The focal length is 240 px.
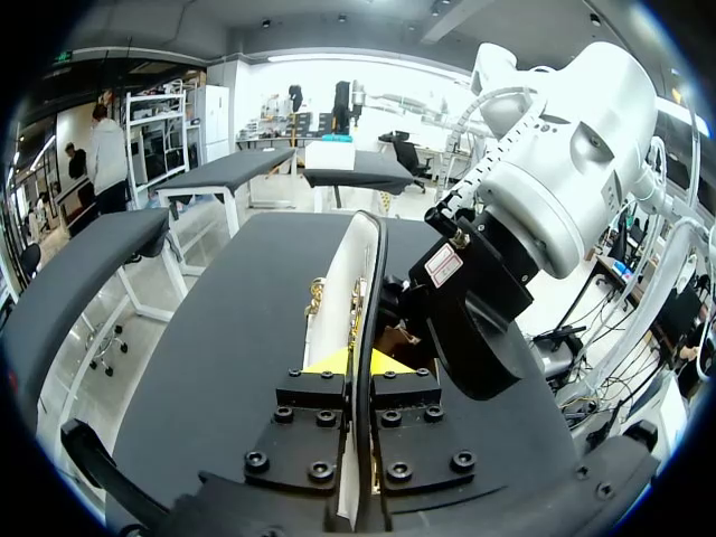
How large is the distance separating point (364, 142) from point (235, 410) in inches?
207.95

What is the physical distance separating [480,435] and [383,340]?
23.6cm

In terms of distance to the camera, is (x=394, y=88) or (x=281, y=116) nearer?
(x=394, y=88)

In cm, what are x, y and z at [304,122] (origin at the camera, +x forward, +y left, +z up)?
(431.0, 112.9, 307.5)

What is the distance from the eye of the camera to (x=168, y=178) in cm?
247.3

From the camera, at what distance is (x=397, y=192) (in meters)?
1.50

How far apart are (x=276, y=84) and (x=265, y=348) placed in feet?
19.62

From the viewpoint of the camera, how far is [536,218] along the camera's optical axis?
105 millimetres

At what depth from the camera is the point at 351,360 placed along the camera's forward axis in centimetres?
10.0

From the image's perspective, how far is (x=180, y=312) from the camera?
1.199 ft

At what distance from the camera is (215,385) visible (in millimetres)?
267

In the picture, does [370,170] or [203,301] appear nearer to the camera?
[203,301]

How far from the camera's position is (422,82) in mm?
4210

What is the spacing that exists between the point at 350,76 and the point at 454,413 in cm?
591.1

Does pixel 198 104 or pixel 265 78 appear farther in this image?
pixel 265 78

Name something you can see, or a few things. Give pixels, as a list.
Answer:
- gold chain (316, 295)

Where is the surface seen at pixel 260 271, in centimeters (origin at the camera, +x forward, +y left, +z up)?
(50.1, 21.9, -1.1)

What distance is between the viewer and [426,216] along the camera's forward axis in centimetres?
13.5
